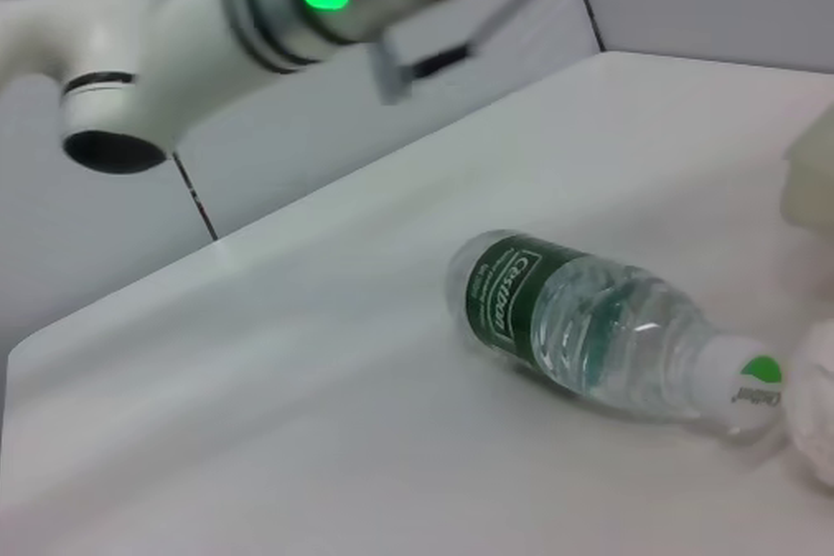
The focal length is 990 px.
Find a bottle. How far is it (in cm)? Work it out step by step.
Pixel: (600, 325)
Opposite edges: (591, 398), (641, 269)
Apparent size = √((641 - 591)² + (398 - 269)²) = 138 px
Physical size ≈ 5.8 cm
Depth = focal length · physical size / apparent size = 990 · 5.8 / 138 = 41.6 cm
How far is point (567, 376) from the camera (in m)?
0.420
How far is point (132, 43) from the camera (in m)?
0.484
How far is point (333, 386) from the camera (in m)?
0.544
